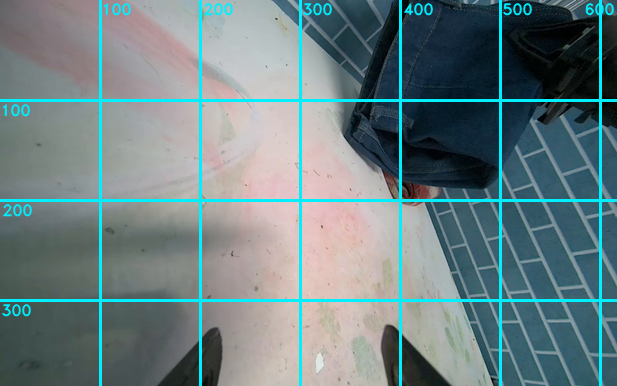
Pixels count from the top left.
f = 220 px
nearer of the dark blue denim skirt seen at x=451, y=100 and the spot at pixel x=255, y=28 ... the spot at pixel x=255, y=28
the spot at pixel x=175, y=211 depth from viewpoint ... 124 millimeters
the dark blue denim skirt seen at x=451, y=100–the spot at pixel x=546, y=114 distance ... 109 millimeters
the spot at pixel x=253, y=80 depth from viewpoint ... 215 millimeters
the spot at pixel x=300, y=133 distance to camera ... 247 millimeters
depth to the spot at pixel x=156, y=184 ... 121 millimeters
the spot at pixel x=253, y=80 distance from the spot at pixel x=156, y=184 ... 147 millimeters
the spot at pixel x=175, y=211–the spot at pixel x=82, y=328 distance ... 60 millimeters
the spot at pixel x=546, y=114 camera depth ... 271 millimeters
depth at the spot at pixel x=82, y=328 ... 84 millimeters
